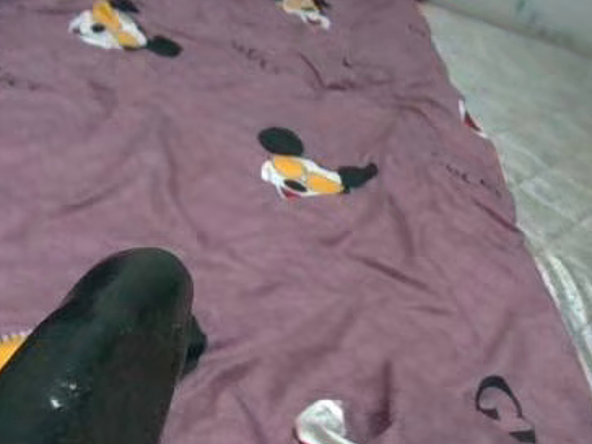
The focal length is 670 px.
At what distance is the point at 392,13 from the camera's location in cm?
115.8

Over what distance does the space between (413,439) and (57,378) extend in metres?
0.324

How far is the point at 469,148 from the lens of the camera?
84.5 cm

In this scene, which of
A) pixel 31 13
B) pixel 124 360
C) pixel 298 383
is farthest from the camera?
pixel 31 13

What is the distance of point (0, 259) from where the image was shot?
0.495 m

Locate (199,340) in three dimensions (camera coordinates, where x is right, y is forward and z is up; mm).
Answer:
(-67, 467, -83)

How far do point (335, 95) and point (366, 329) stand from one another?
0.411 meters

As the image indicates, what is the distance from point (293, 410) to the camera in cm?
42.8

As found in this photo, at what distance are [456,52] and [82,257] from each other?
0.861 metres

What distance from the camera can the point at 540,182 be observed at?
86.6 cm

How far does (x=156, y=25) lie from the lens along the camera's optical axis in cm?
86.1

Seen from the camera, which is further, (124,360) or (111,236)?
(111,236)

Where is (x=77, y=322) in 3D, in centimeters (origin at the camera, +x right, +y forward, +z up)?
(-2.4, 7.5, -1.1)

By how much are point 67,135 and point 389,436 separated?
43.2 cm

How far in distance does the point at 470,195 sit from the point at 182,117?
1.082ft

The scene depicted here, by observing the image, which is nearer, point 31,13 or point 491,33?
point 31,13

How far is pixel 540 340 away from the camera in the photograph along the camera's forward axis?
1.802ft

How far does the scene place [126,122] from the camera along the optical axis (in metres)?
0.677

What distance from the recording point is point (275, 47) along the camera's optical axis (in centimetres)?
90.0

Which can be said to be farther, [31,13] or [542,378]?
[31,13]

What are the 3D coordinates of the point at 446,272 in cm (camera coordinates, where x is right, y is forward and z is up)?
(14.0, 60.5, -4.7)

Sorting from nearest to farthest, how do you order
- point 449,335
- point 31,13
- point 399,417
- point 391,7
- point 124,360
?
point 124,360, point 399,417, point 449,335, point 31,13, point 391,7
